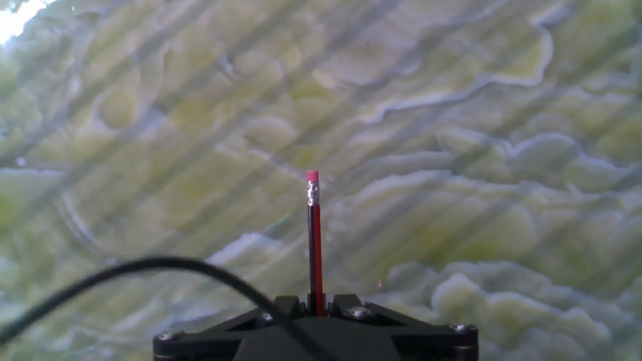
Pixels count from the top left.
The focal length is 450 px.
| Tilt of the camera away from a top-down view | 3 deg |
